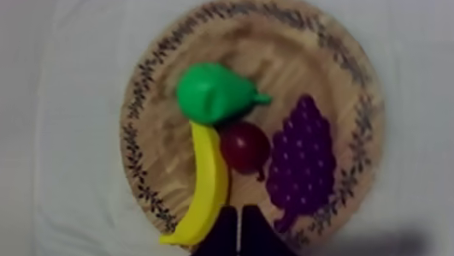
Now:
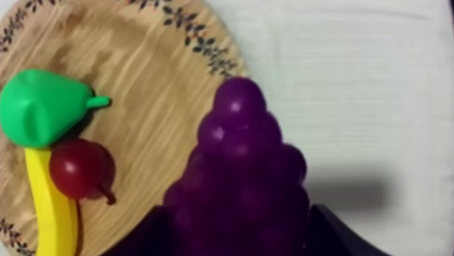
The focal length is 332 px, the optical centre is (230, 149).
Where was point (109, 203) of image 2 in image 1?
[258, 179]
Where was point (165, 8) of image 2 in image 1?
[319, 33]
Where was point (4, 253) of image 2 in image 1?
[138, 219]
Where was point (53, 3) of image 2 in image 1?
[223, 18]
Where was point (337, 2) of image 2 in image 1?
[438, 40]
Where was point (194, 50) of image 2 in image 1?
[340, 65]
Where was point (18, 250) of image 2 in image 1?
[157, 215]
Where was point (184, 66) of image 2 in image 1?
[331, 77]
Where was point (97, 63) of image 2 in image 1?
[260, 68]
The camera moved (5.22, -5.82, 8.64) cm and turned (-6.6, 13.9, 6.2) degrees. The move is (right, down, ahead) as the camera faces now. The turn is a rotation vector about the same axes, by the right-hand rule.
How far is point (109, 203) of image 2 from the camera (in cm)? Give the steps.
Match in image 1: (258, 179)
Lens distortion: too large to triangulate
Estimated depth ≈ 28.5 cm
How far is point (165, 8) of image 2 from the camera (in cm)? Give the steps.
Match in image 1: (319, 33)
Lens distortion: too large to triangulate
Estimated depth ≈ 25.2 cm
